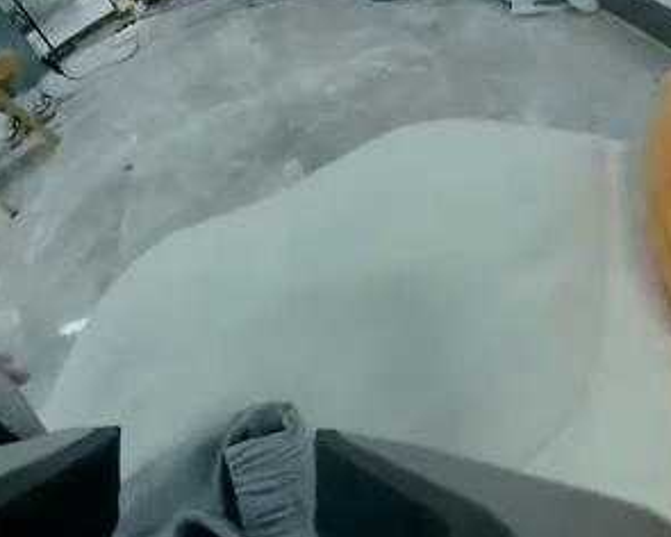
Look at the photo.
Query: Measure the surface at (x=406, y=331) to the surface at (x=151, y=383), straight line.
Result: Around 14.6 cm.
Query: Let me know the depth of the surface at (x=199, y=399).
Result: 16.8 cm.
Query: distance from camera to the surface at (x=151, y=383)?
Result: Close to 17.7 cm.
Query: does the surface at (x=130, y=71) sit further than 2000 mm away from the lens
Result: No
